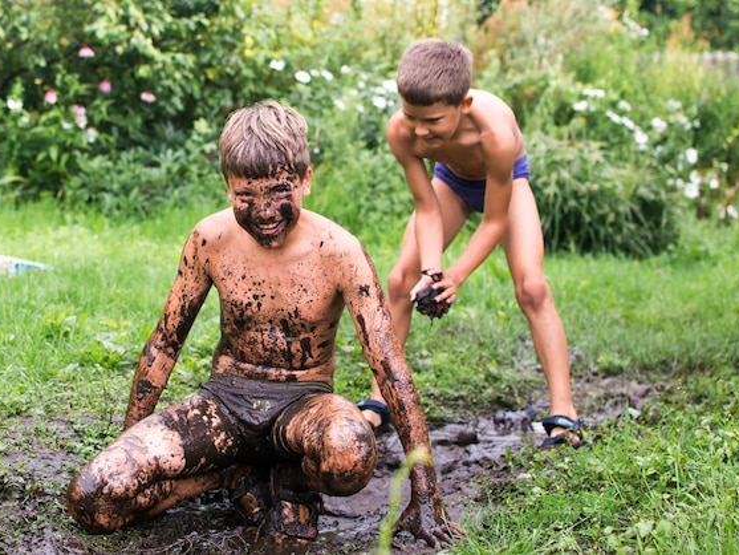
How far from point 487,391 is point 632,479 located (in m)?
1.62

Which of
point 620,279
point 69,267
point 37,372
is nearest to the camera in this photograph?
point 37,372

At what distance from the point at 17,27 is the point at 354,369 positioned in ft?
15.5

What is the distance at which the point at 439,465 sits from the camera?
376cm

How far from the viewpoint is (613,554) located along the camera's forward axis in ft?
8.58

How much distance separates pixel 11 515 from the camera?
9.57ft

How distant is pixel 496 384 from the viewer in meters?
4.70

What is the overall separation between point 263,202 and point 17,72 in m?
5.88

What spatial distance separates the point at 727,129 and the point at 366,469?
25.6 ft

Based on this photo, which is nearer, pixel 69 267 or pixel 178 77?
pixel 69 267

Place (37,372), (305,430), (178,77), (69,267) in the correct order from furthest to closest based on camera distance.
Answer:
1. (178,77)
2. (69,267)
3. (37,372)
4. (305,430)

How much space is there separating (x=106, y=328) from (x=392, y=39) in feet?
19.7

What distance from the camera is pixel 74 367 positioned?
412cm

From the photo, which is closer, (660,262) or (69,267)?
(69,267)

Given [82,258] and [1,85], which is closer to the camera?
[82,258]

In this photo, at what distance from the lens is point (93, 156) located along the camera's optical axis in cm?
804

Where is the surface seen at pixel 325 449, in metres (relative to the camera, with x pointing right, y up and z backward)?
(-0.12, -0.49, -2.80)

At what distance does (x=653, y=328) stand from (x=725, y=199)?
4.09 metres

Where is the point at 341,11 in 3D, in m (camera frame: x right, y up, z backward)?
(-0.30, 2.83, -10.49)

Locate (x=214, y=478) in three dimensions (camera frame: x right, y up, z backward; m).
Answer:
(-0.50, -0.64, -3.15)

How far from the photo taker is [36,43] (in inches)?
311

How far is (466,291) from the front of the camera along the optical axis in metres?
6.09

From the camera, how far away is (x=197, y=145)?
802 cm
